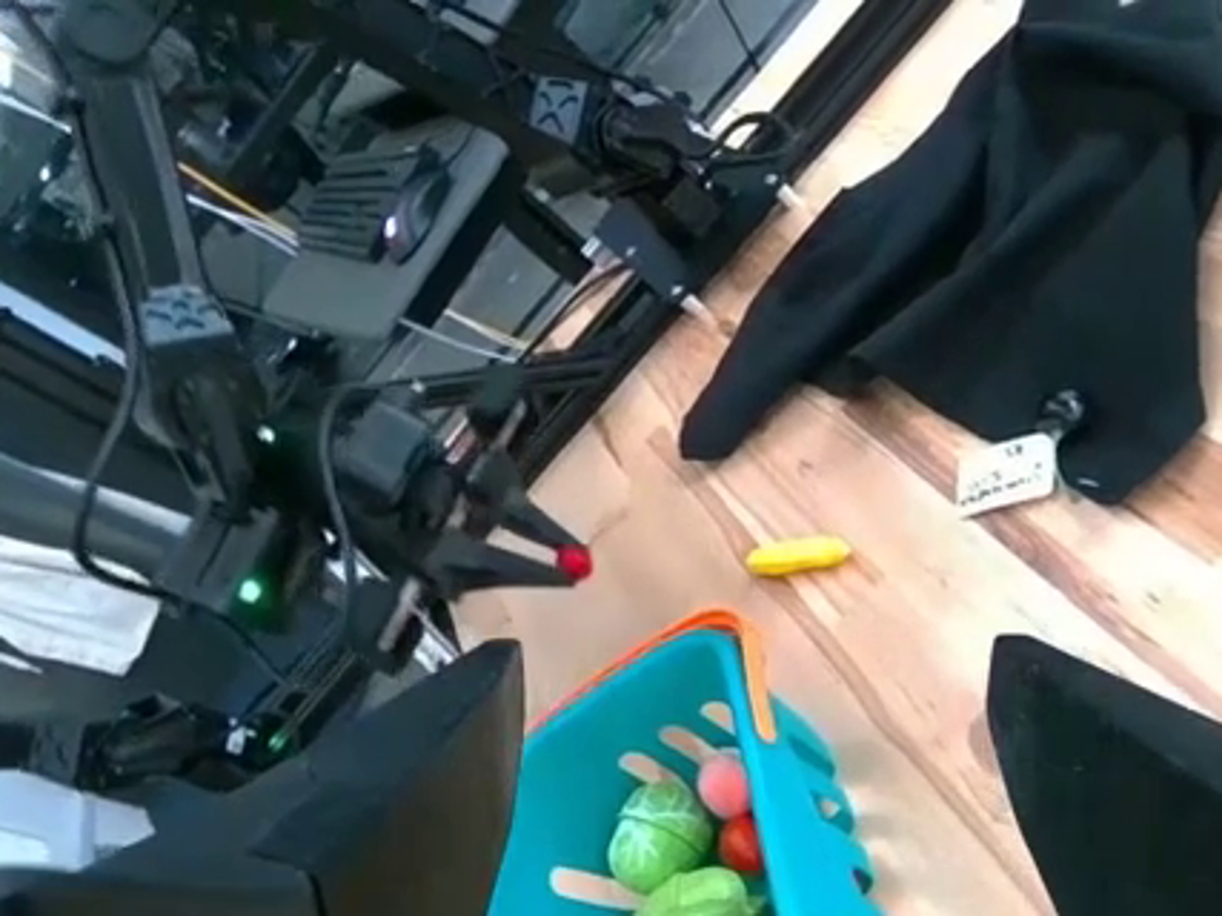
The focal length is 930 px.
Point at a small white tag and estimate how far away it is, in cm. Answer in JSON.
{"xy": [1008, 473], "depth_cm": 44.0}
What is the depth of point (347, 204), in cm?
134.3
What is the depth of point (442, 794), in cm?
7.9
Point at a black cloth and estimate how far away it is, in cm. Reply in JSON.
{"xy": [988, 276], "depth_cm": 47.1}
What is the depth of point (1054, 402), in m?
0.424
